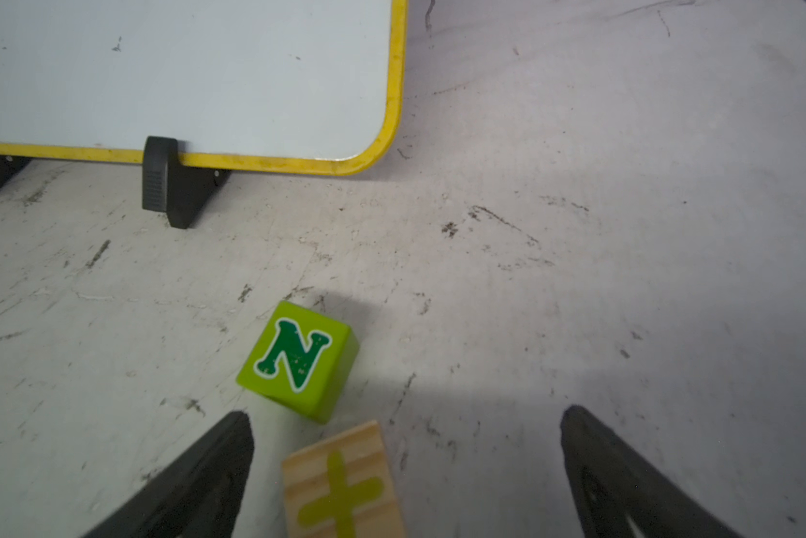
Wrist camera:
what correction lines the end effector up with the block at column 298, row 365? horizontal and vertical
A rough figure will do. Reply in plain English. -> The in-plane displacement between the gripper axis and the block at column 298, row 365 amounts to 3 centimetres to the left and 1 centimetre up.
